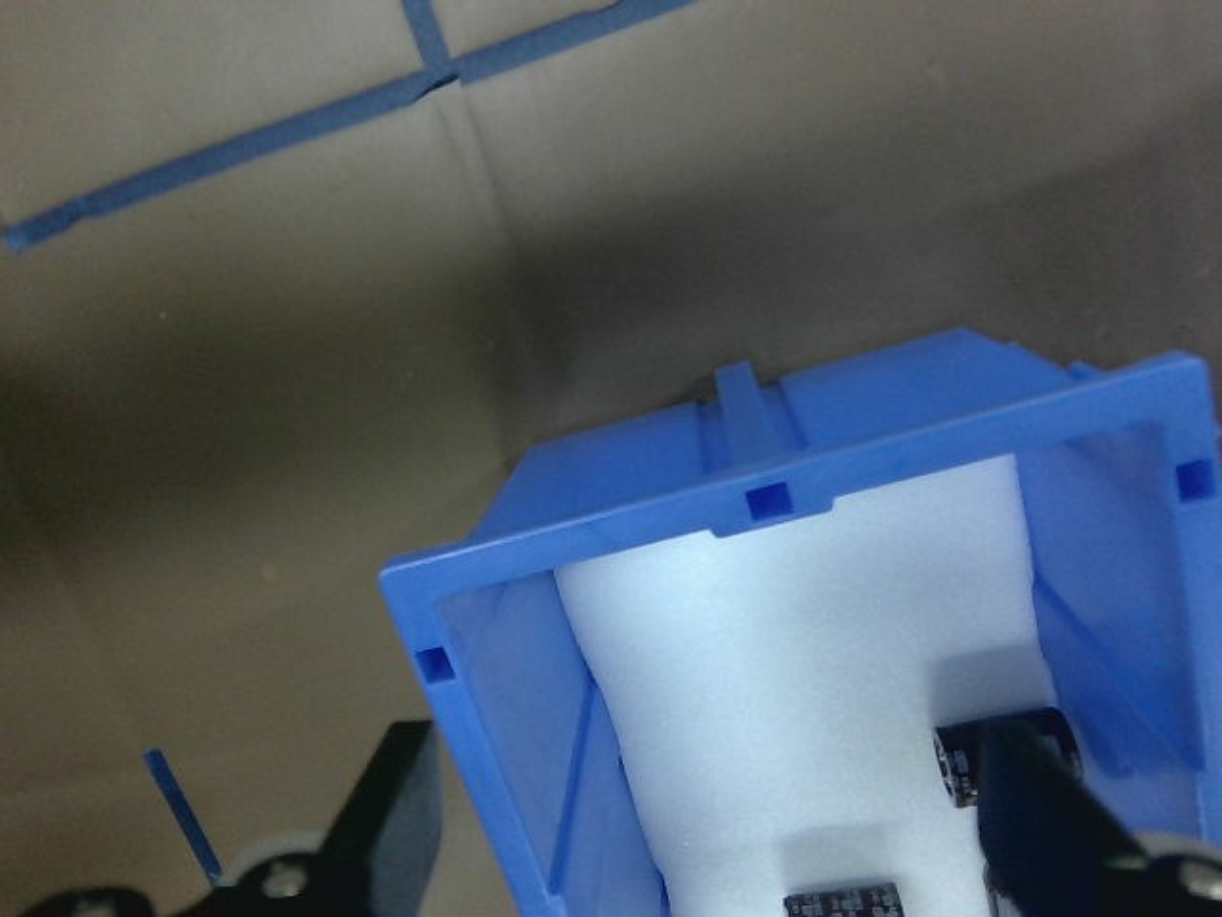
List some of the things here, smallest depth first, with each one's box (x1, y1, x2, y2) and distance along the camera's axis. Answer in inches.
- blue plastic bin: [382, 331, 1222, 917], 9.2 in
- blue tape strip: [4, 0, 693, 252], 12.2 in
- white foam sheet: [556, 457, 1052, 917], 14.2 in
- blue tape strip: [141, 749, 223, 886], 16.3 in

